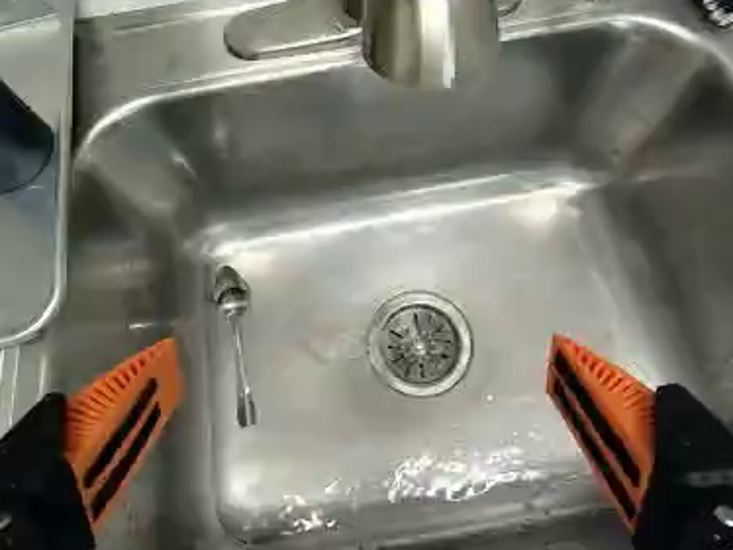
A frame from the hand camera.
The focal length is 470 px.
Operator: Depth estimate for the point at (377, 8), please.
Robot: Roughly 6.3 in from the viewpoint.
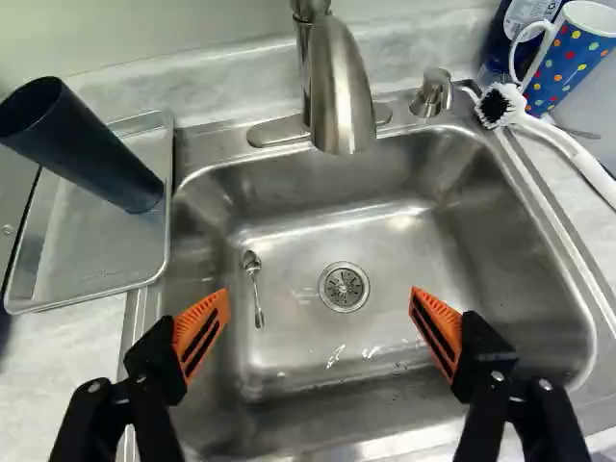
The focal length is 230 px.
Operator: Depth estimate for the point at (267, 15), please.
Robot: Roughly 13.5 in from the viewpoint.
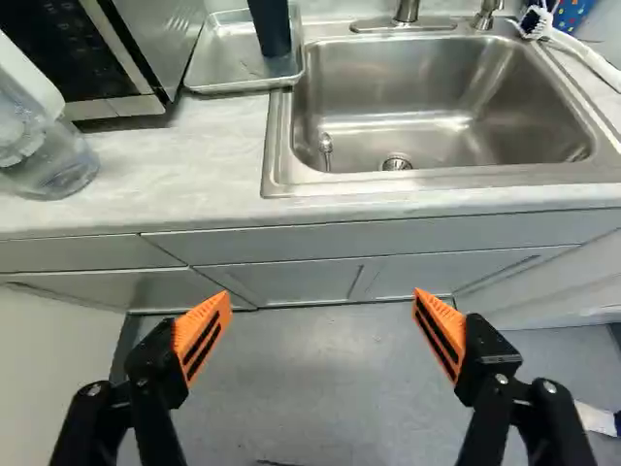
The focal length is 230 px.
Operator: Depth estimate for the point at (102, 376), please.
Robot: Roughly 34.1 in from the viewpoint.
